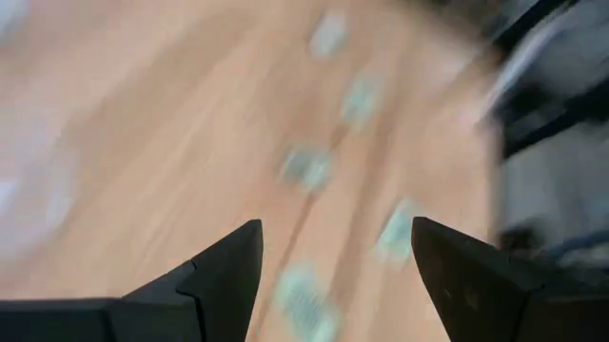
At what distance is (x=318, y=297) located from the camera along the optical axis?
0.805 feet

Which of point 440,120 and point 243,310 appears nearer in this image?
point 243,310

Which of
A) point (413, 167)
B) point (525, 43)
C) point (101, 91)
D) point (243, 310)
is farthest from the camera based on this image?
point (525, 43)

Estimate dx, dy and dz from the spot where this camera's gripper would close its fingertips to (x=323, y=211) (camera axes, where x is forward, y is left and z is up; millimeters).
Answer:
(168, -4, -14)

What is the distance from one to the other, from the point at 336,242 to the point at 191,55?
21.7 centimetres

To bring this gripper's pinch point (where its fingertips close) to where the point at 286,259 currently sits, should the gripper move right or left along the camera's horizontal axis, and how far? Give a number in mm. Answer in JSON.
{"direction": "left", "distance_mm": 26}

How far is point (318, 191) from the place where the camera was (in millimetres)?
284

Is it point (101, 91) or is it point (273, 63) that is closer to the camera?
point (101, 91)

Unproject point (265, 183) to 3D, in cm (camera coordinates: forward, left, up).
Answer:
(26.6, 3.5, -0.8)

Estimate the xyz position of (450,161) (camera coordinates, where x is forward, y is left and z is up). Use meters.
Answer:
(0.375, -0.175, 0.015)

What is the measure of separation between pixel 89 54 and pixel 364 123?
26.1 centimetres

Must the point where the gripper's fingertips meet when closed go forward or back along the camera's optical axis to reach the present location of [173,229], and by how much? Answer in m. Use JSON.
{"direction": "forward", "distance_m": 0.113}

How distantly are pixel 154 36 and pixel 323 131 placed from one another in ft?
0.586

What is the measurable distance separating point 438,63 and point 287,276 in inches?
14.99

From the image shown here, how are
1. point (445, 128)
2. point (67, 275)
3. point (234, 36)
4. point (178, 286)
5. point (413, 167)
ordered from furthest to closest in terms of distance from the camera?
1. point (445, 128)
2. point (413, 167)
3. point (234, 36)
4. point (67, 275)
5. point (178, 286)

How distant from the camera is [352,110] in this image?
341 mm

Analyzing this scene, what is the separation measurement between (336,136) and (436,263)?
0.780ft

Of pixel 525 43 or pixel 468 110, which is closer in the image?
pixel 468 110

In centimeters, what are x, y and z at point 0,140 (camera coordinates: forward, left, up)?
(20.1, 20.2, 2.3)

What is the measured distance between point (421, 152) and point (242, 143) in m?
0.210

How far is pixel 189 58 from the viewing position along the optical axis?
283 millimetres

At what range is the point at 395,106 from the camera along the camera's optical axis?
372mm

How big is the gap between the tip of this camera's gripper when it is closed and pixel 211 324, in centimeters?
5.6

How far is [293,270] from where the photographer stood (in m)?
0.246

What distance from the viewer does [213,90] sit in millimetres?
281

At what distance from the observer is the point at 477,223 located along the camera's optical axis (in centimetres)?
35.2

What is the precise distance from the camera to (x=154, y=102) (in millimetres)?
254
